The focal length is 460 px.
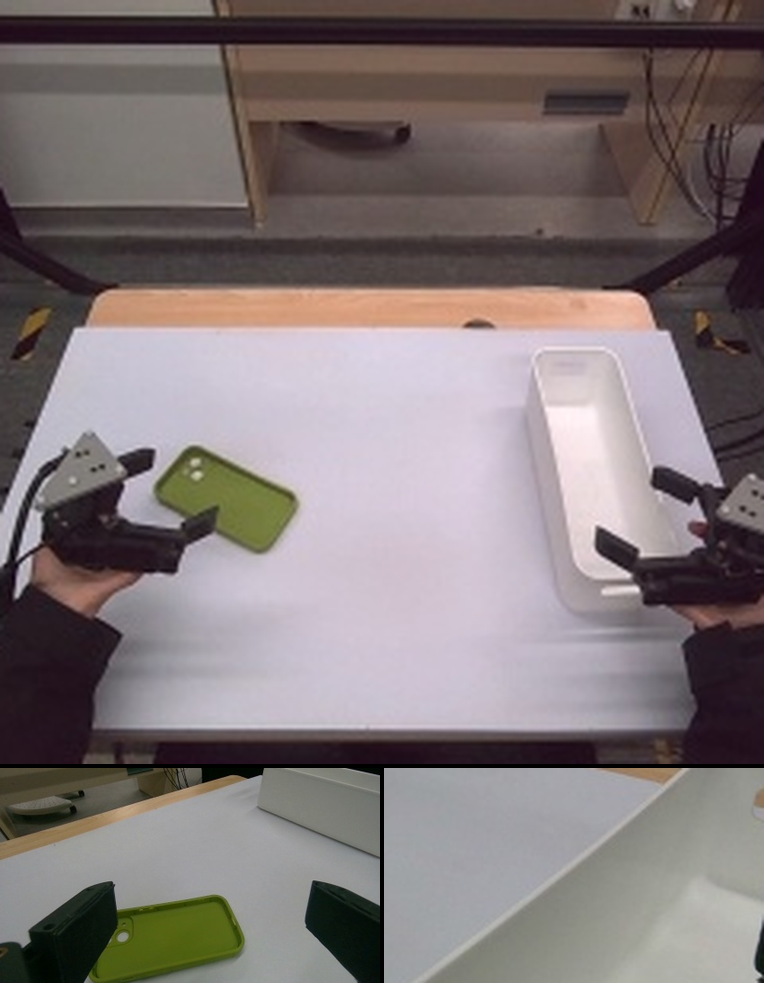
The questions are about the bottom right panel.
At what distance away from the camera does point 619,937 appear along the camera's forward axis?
0.248m

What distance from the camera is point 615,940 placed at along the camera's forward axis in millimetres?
244

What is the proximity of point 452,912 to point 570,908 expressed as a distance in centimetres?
13.6

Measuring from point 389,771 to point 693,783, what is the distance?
380 millimetres

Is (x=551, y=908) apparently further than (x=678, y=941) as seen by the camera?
No

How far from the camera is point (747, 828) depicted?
11.72 inches

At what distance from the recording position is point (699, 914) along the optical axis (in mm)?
302

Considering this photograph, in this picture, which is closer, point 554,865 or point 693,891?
point 693,891

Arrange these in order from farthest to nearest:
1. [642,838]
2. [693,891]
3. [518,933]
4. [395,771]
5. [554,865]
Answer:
[395,771] → [554,865] → [693,891] → [642,838] → [518,933]

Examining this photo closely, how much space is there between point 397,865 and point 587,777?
0.736 ft

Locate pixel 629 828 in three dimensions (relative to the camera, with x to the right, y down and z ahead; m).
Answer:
(0.024, -0.022, 0.214)

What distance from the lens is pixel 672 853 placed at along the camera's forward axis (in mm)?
275

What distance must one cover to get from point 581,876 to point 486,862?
0.178m

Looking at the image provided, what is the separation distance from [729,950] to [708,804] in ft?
0.281

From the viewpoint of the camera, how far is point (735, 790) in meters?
0.289

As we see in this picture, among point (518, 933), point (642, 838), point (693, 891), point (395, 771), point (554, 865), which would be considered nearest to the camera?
point (518, 933)

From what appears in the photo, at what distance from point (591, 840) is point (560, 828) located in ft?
0.110

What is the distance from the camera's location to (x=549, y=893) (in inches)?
6.84

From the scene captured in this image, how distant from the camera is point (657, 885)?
0.270 meters

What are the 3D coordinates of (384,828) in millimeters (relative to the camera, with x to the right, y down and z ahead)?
(-173, -43, 399)

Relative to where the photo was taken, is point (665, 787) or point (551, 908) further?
point (665, 787)

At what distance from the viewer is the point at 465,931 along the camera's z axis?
28.8 centimetres

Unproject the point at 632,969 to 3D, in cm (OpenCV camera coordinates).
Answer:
(3.0, 5.1, 26.3)
